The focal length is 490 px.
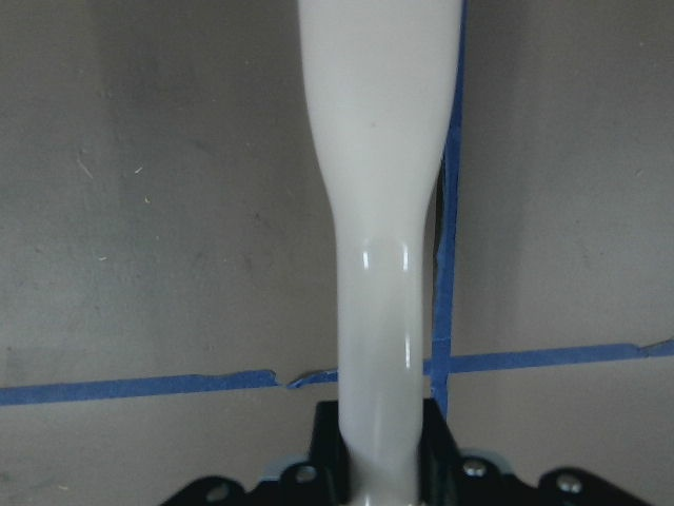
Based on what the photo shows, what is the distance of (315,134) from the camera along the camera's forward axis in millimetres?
135

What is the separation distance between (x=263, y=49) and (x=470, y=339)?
16.7cm

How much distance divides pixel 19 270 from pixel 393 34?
0.627ft

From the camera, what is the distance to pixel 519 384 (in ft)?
0.849

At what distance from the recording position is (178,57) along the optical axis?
0.638ft

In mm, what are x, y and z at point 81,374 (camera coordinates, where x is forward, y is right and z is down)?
(233, -123, 57)

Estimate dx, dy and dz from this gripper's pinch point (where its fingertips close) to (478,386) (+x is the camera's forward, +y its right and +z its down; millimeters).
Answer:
(96, 61, 11)

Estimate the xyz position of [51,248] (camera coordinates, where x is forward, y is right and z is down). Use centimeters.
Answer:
(21.3, -12.6, -0.3)

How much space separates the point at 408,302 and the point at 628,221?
0.526ft

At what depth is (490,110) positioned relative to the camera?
0.212 meters

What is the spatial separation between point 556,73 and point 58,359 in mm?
260

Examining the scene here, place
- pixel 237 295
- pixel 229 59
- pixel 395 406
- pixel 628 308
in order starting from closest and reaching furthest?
1. pixel 395 406
2. pixel 229 59
3. pixel 237 295
4. pixel 628 308

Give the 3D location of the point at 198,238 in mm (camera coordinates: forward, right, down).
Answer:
(218, -62, -7)

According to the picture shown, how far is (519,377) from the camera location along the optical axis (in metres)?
0.258

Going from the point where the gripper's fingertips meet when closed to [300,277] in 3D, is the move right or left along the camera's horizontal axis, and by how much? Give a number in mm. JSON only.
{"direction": "left", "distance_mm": 30}

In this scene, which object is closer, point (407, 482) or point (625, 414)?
point (407, 482)

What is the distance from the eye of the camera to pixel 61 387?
234 millimetres

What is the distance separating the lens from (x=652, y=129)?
22.2 centimetres

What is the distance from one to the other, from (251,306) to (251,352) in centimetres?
2.5

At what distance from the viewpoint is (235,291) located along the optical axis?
0.747ft

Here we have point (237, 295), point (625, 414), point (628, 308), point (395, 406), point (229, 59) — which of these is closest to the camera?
point (395, 406)

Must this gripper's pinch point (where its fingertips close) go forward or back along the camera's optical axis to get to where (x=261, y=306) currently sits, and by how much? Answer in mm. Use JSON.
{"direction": "forward", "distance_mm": 71}

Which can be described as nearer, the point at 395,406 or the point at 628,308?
the point at 395,406

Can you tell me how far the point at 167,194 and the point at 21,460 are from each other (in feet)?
0.522

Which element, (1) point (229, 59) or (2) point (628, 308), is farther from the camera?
(2) point (628, 308)

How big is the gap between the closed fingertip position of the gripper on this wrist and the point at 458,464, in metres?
0.048

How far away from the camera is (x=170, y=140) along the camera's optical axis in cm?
20.4
